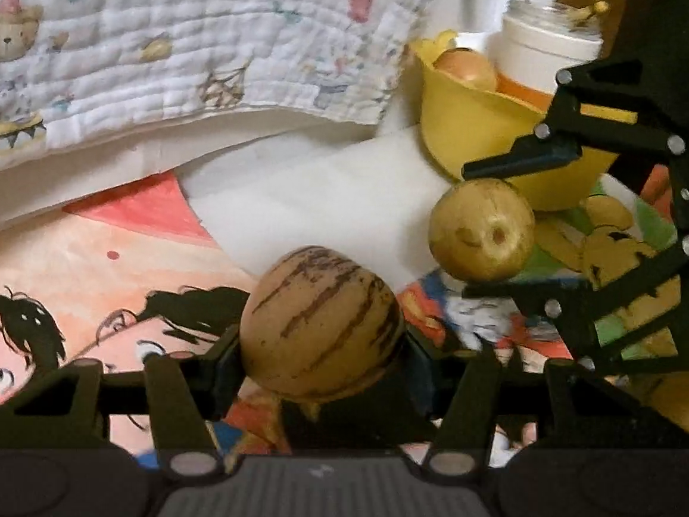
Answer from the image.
the large yellow fruit at <320, 327> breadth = 49 millimeters
true distance the yellow bowl at <465, 122> to the large yellow fruit at <320, 327> = 232 millimeters
the large yellow fruit at <320, 327> camera distance = 127 millimeters
depth reading for the yellow bowl at <465, 122> = 305 millimeters
